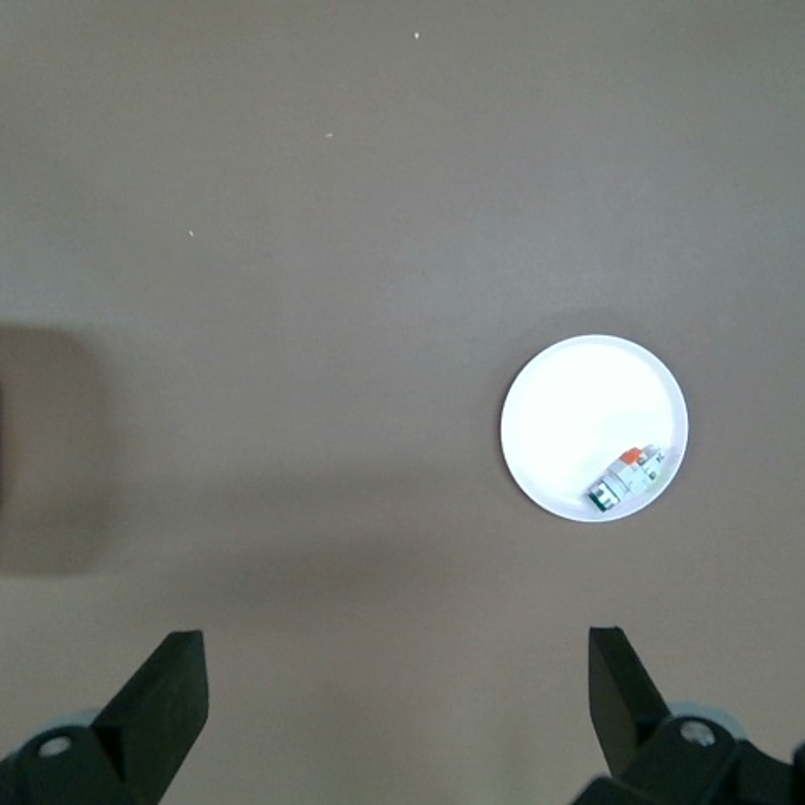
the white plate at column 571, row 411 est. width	18.5 cm.
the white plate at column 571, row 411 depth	64.8 cm.
